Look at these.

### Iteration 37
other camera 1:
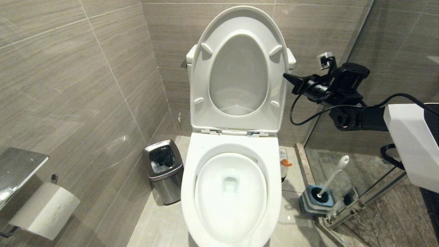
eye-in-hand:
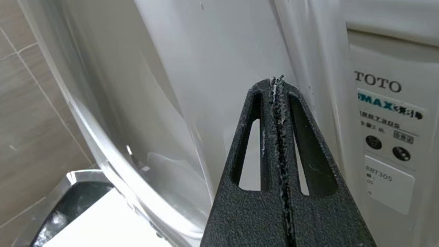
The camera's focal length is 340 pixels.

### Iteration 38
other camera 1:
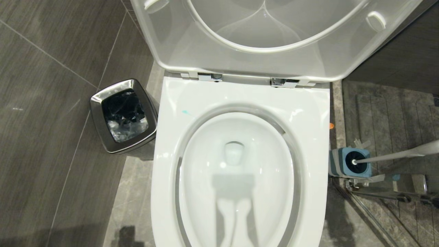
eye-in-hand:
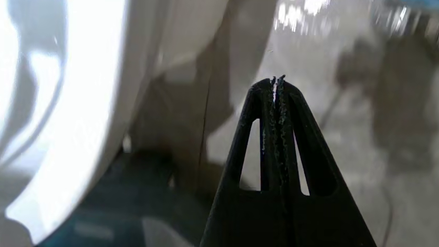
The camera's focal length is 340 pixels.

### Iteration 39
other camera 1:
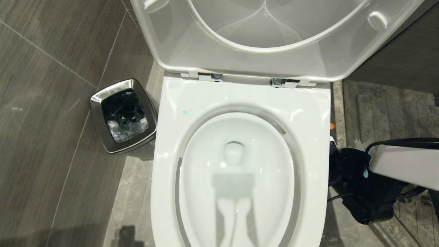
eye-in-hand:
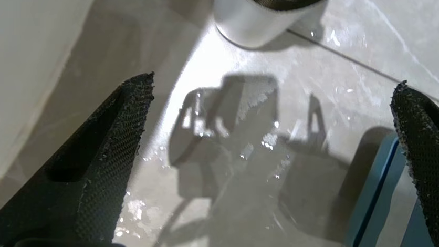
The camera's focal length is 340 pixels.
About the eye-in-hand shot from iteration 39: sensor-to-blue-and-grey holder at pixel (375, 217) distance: 21.6 centimeters.
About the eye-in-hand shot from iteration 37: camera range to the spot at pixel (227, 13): 12.3 centimeters.
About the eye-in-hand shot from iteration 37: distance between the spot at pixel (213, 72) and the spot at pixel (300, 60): 4.4 centimeters.
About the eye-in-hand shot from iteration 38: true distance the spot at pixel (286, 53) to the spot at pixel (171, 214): 33.1 centimeters.
